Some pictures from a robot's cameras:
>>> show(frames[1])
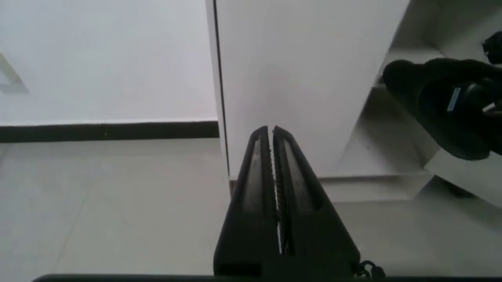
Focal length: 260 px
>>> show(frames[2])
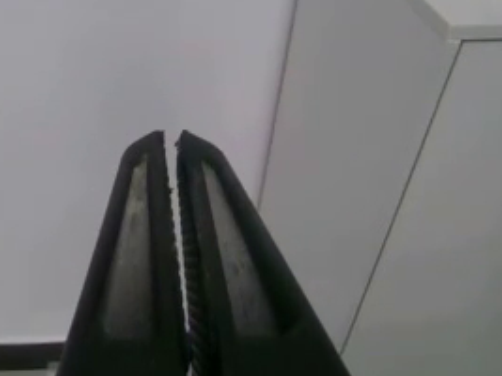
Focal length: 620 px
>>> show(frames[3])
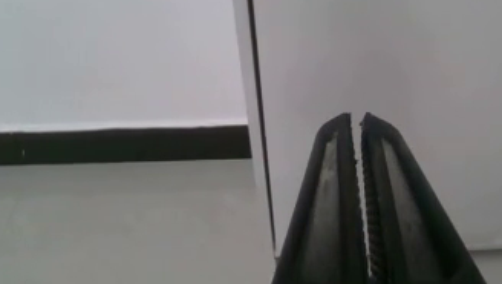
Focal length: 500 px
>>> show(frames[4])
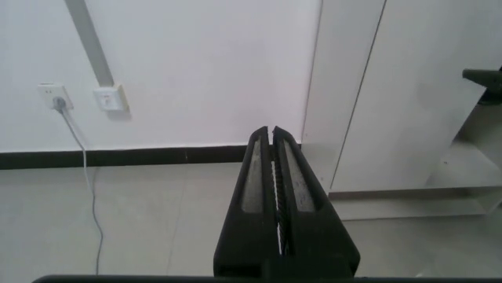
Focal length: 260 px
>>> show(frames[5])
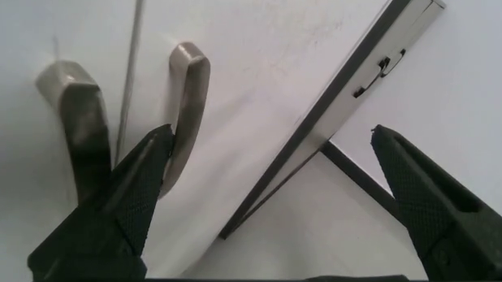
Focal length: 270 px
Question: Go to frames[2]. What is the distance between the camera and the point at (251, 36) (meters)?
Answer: 0.570 meters

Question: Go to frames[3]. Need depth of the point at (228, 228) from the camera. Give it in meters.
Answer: 0.603 meters

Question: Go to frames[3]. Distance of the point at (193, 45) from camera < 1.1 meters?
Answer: Yes

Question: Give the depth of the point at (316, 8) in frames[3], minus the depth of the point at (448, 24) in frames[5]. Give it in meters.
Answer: -0.614 meters

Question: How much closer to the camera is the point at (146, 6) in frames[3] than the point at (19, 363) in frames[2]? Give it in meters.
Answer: 0.261 meters

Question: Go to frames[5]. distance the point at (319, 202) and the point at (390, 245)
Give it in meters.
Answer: 0.335 meters

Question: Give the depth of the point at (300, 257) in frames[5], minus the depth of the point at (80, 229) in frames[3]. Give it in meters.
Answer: 0.250 meters

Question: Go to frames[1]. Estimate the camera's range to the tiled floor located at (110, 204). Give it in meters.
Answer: 0.576 meters

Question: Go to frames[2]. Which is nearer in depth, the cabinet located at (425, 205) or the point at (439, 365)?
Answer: The cabinet located at (425, 205)

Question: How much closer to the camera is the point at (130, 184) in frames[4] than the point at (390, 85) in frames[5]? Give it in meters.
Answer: 0.387 meters

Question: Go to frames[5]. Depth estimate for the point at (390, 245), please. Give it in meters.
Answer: 1.068 meters

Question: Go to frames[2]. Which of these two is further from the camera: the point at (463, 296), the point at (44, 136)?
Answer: The point at (44, 136)

